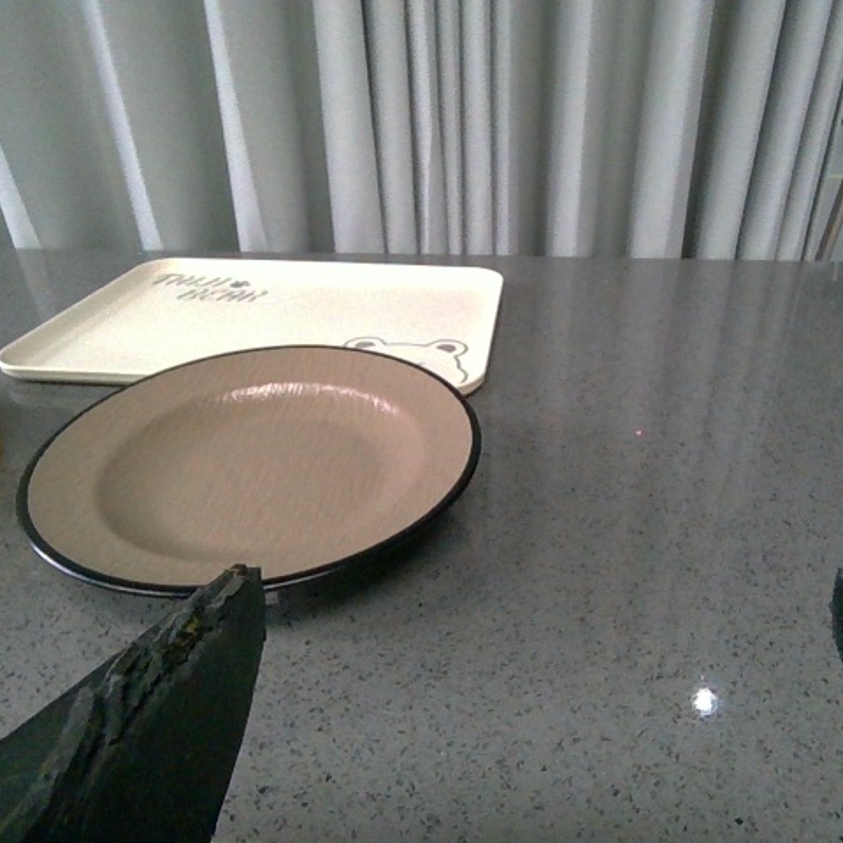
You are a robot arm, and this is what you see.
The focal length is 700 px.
1. Give the horizontal offset in the image from the fingertips to the empty taupe plate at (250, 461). Give it in millimetres.
Just about 135 mm to the left.
2. Is the empty taupe plate beyond where the jaws end up after a 100 mm advance along their pointing direction? True or false?
true
